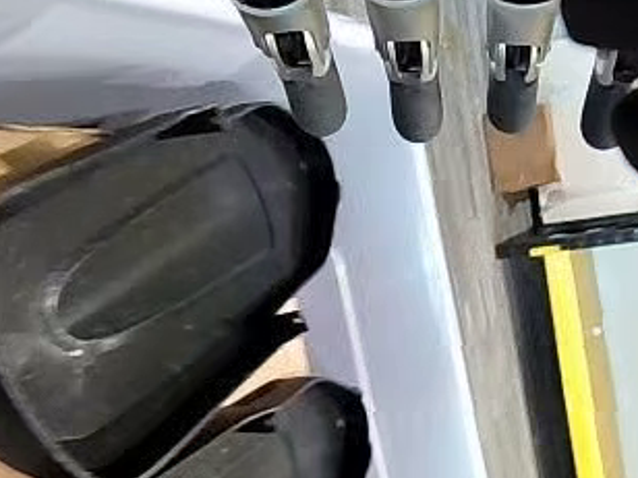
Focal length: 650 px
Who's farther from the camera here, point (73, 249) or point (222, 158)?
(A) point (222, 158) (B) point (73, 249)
A
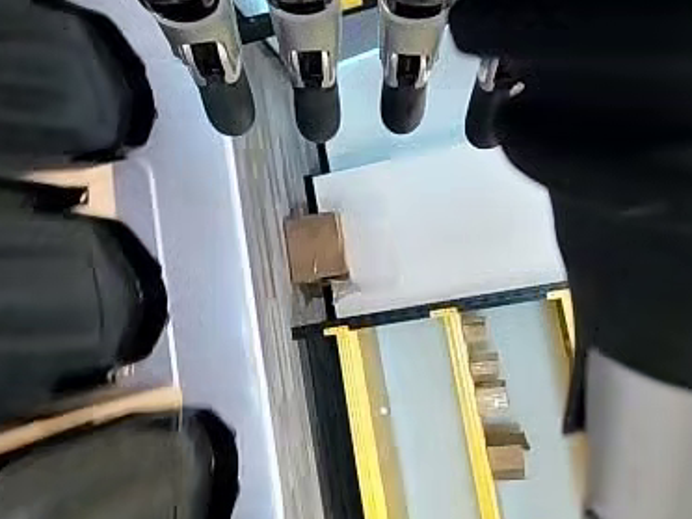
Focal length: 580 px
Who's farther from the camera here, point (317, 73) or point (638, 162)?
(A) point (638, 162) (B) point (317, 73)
B
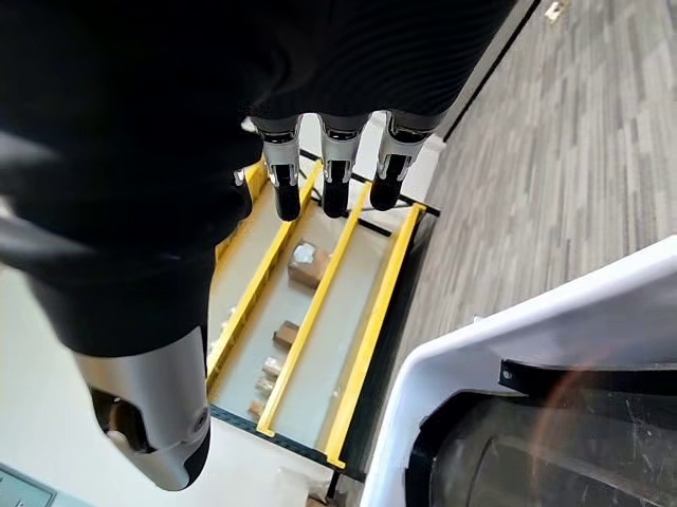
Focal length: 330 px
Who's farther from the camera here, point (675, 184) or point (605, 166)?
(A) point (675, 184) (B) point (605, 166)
B
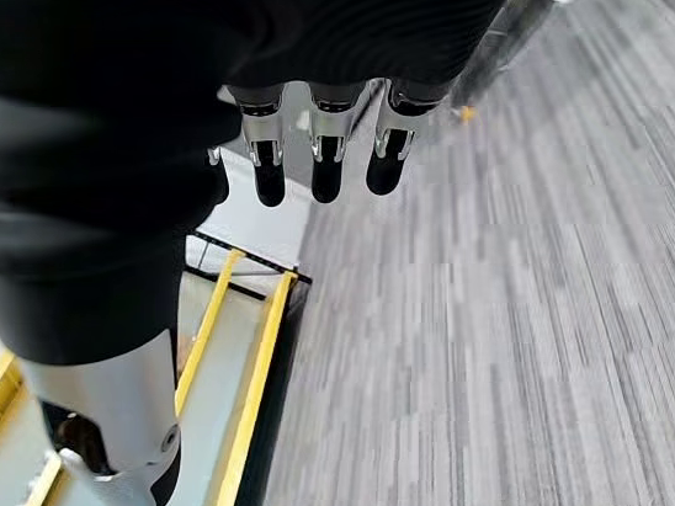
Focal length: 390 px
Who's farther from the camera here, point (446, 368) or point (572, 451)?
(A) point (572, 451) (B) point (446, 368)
B
